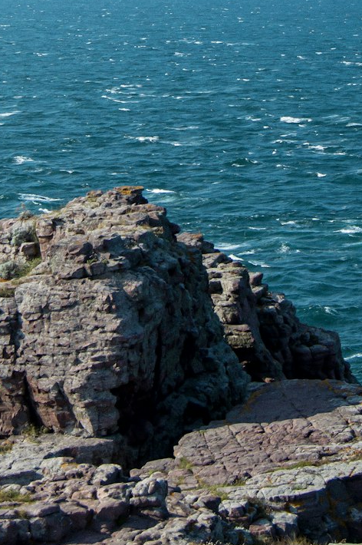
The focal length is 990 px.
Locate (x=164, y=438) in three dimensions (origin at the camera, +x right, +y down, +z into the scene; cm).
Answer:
(-51, 487, 2994)

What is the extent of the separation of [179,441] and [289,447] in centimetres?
329

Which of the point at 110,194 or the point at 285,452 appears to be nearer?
the point at 285,452

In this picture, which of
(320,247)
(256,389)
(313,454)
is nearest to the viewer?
(313,454)

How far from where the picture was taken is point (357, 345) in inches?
2236

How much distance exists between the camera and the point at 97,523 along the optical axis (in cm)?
2297

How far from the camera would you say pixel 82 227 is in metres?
31.8

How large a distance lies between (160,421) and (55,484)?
635 centimetres

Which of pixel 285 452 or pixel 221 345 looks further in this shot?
pixel 221 345

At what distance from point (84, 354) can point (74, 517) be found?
19.5 ft

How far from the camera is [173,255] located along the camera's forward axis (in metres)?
31.5

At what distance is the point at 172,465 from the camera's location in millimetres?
27422

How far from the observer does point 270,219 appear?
76710 mm

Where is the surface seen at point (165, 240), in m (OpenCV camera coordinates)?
(-0.50, -1.02, 31.67)

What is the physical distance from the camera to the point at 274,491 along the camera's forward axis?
25.1 meters

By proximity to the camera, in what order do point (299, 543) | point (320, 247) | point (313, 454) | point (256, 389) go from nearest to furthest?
point (299, 543), point (313, 454), point (256, 389), point (320, 247)

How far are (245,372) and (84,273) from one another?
758 centimetres

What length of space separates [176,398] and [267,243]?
1626 inches

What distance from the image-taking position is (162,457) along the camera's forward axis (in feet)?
96.3

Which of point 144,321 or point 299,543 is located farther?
point 144,321

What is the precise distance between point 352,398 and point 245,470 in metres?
5.86

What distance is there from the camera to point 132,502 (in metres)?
23.3

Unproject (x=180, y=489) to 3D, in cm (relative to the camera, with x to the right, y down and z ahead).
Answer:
(-4, 540, 2562)
